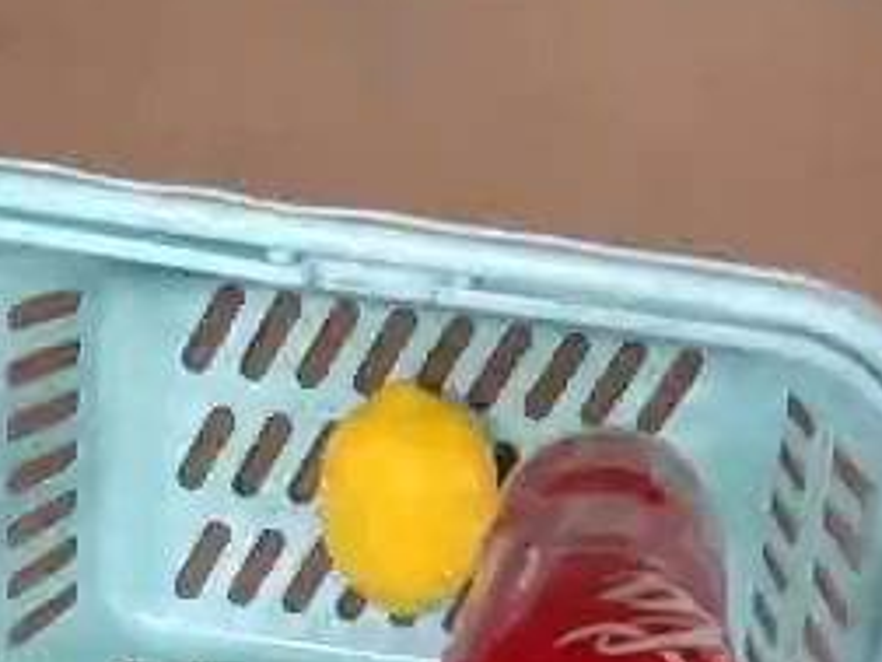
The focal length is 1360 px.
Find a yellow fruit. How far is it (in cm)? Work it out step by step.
Location: (411, 499)
Edges: (355, 593), (449, 405)
Size in pixels = sqrt((449 - 355)^2 + (593 - 405)^2) = 210 px
Actual size ≈ 7.7 cm
Depth = focal length * actual size / size in pixels = 1360 * 7.7 / 210 = 49.9 cm
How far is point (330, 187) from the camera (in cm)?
49.9
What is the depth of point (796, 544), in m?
0.466
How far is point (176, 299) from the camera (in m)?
0.509
